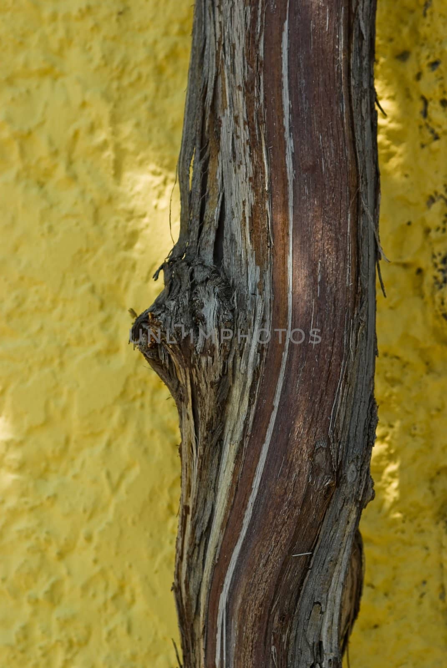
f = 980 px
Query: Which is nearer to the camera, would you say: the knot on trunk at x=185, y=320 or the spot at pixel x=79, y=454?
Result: the knot on trunk at x=185, y=320
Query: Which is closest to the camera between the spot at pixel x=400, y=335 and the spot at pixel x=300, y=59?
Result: the spot at pixel x=300, y=59
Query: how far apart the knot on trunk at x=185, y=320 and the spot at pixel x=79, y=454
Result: about 12.5 centimeters
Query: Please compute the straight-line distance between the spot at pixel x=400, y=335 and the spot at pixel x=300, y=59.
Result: about 14.8 centimeters
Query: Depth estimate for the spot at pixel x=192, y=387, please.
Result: about 35.2 centimeters
